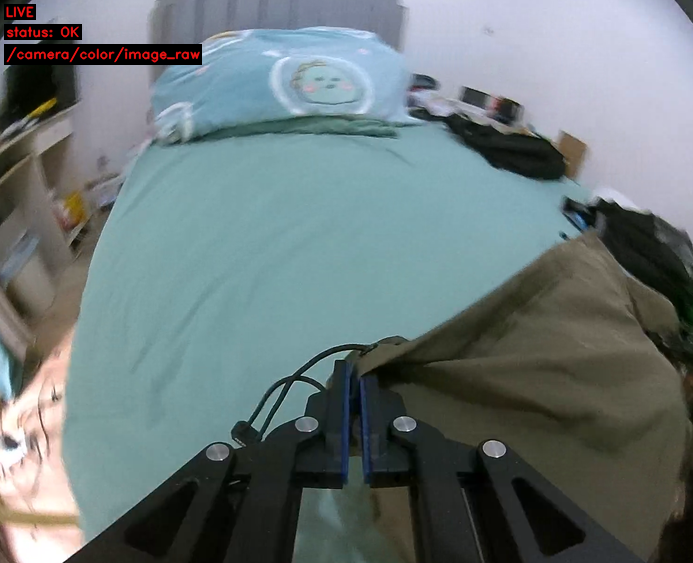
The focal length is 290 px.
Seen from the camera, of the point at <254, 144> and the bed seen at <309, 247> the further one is the point at <254, 144>.
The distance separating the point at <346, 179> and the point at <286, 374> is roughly 40.0 cm.
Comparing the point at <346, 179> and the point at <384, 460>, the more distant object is the point at <346, 179>.
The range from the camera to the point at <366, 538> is 13.5 cm.
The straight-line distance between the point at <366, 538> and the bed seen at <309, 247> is 31.4 cm.
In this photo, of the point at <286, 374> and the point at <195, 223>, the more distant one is the point at <195, 223>.
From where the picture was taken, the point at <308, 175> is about 51.8 cm away.
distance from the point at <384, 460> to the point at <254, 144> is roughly 74.2 cm
